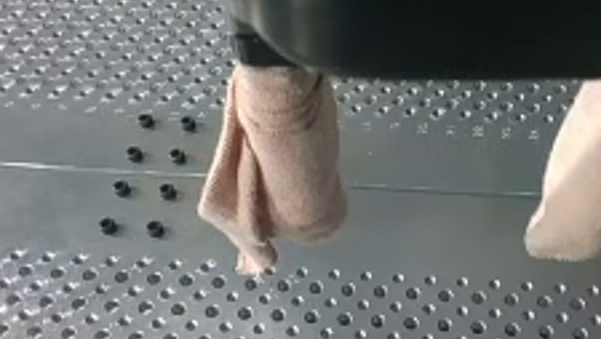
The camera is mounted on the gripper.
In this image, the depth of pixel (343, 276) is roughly 50.6 cm.
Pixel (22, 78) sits 63.6 cm from the camera.
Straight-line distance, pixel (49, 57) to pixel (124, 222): 17.6 cm.
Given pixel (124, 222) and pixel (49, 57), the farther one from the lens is pixel (49, 57).
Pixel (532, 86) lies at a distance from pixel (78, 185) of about 32.8 cm.
